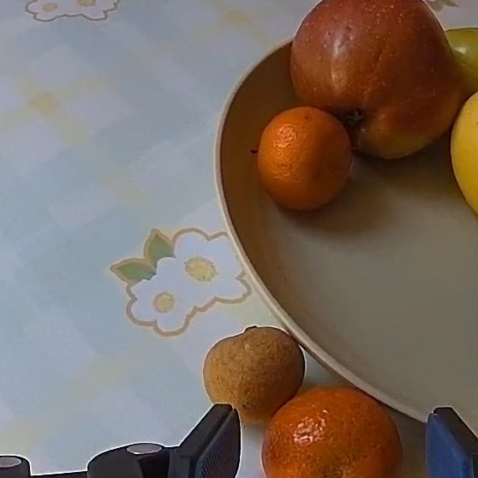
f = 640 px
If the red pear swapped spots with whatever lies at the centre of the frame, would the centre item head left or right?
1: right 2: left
1: right
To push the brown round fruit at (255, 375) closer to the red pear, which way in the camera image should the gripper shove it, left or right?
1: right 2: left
1: right
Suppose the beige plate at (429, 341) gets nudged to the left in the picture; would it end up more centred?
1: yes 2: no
1: yes
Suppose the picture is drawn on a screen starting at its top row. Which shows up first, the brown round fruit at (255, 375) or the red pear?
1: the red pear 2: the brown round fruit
1: the red pear
